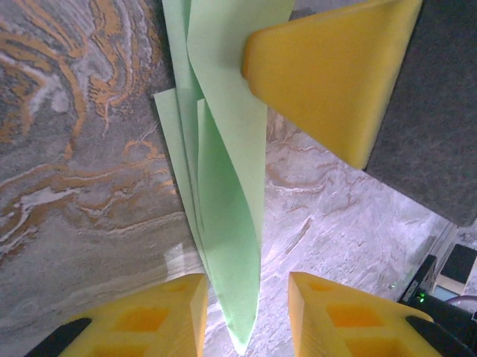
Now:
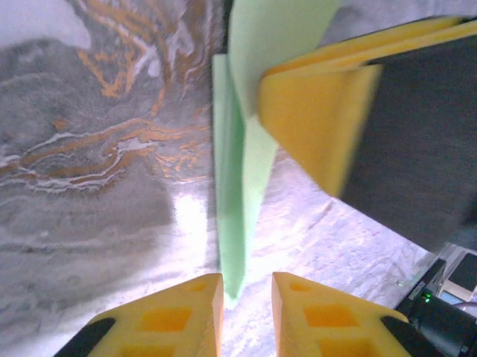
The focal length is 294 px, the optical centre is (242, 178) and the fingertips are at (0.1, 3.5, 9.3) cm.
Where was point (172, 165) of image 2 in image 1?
[103, 212]
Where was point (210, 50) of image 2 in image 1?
[135, 73]
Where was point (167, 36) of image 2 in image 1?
[72, 62]
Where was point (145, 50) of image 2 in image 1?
[44, 81]
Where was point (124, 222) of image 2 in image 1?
[45, 291]
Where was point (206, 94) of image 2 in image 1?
[137, 125]
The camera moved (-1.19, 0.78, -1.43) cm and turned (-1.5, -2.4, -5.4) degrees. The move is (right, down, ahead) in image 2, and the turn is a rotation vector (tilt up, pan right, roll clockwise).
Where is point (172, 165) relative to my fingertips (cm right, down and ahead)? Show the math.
In image 1: (103, 212)
Lens distortion: small
Corrected for the turn = (103, 212) rotated by (1.5, 2.4, 5.4) degrees = (116, 191)
Parallax in x = 116 − 172 = -56 px
Pixels from centre = 116 − 242 = -126 px
Depth = (focal length × move right − pixels from centre × move ahead) ÷ parallax = (294 × (-1.19) − (-126) × (-1.43)) ÷ (-56) = (-349.86 − 180.18) ÷ (-56) = -530.04 ÷ (-56) = 9.5 cm
Right of the camera = (x − centre x) × depth ÷ focal length = (172 − 242) × 9.5 ÷ 294 = -2.3 cm
Down from the camera = (y − centre y) × depth ÷ focal length = (165 − 178) × 9.5 ÷ 294 = -0.4 cm
From the fingertips = (right, down, depth) − fingertips = (-2.3, -0.4, 9.5) − (0.1, 3.5, 9.3) = (-2.4, -3.9, 0.2) cm
If I closed now, would that point be between the fingertips? no
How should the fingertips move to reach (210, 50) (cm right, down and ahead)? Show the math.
In image 1: (135, 73)
Lens distortion: small
Corrected for the turn = (135, 73) rotated by (1.5, 2.4, 5.4) degrees = (158, 57)
Parallax in x = 158 − 210 = -52 px
Pixels from centre = 158 − 242 = -84 px
Depth = (focal length × move right − pixels from centre × move ahead) ÷ parallax = (294 × (-1.19) − (-84) × (-1.43)) ÷ (-52) = (-349.86 − 120.12) ÷ (-52) = -469.98 ÷ (-52) = 9.0 cm
Right of the camera = (x − centre x) × depth ÷ focal length = (210 − 242) × 9.0 ÷ 294 = -1.0 cm
Down from the camera = (y − centre y) × depth ÷ focal length = (50 − 178) × 9.0 ÷ 294 = -3.9 cm
From the fingertips = (right, down, depth) − fingertips = (-1.0, -3.9, 9.0) − (0.1, 3.5, 9.3) = (-1.1, -7.4, -0.3) cm
If I closed now, would that point be between the fingertips? no
